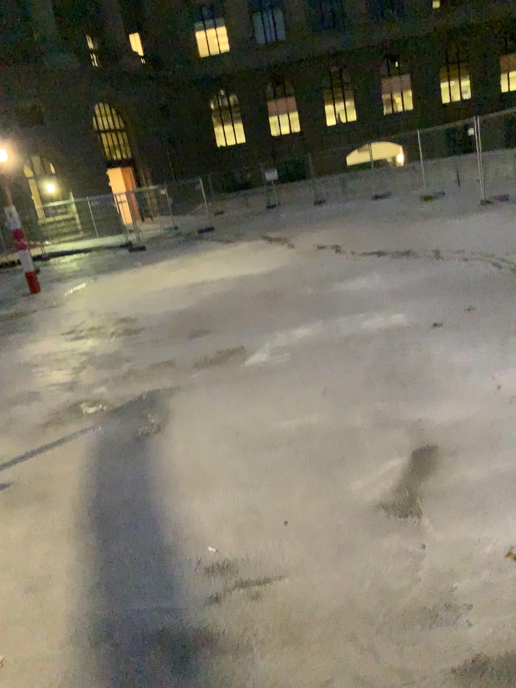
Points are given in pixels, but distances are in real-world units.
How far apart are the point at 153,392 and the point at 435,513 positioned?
2900 millimetres

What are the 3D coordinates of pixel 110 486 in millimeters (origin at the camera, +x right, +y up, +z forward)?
(-883, -904, 3451)

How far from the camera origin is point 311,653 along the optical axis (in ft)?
6.90

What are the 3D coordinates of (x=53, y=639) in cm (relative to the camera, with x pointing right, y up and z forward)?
(-84, -126, 237)

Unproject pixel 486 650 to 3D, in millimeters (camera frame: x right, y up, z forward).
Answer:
(791, -1080, 1971)

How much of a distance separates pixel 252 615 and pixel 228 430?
1749 millimetres

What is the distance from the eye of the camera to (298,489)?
3.10 meters

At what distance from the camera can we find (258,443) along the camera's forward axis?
12.2 ft

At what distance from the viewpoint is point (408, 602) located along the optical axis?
222cm

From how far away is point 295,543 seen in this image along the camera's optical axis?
2.66m

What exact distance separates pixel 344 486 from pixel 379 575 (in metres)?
0.70

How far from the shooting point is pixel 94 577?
268 centimetres

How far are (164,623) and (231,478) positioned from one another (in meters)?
1.05

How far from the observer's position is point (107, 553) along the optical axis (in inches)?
111

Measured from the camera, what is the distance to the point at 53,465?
3875 millimetres

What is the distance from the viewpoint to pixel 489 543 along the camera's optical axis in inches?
95.2
